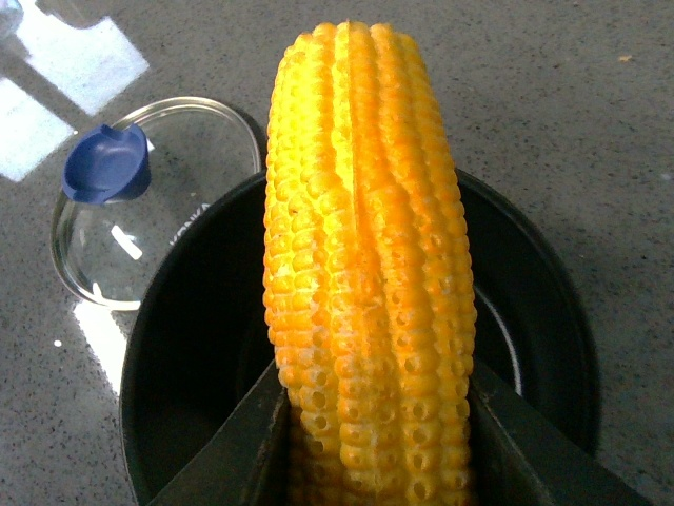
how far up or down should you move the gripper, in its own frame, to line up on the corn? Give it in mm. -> 31 millimetres up
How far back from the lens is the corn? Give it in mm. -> Approx. 75 millimetres
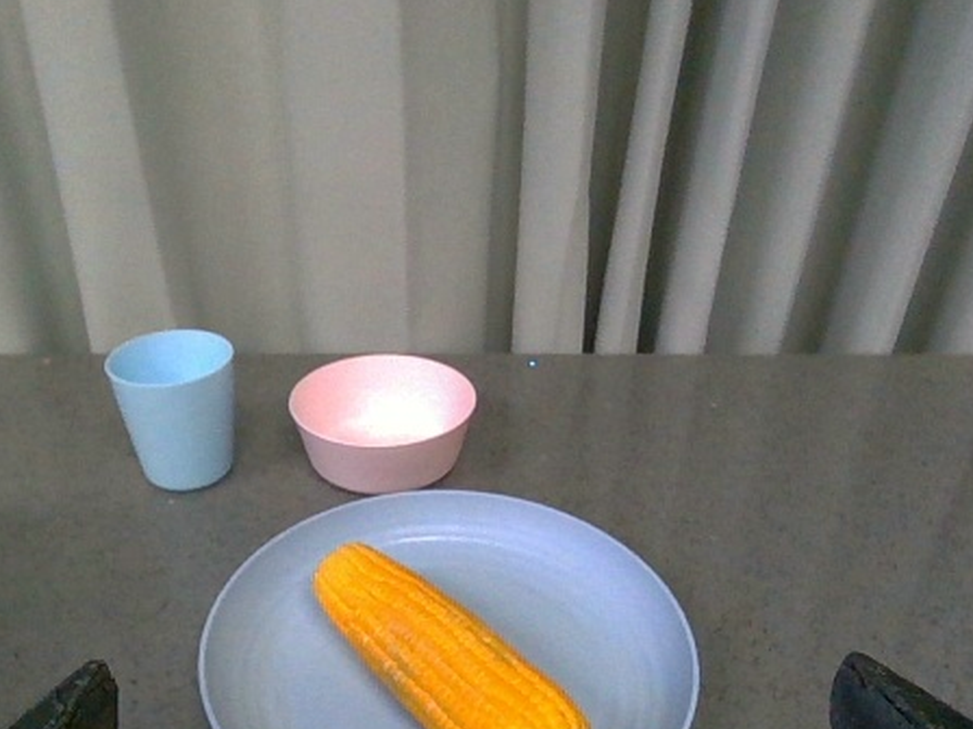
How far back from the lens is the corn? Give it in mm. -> Approx. 353 millimetres
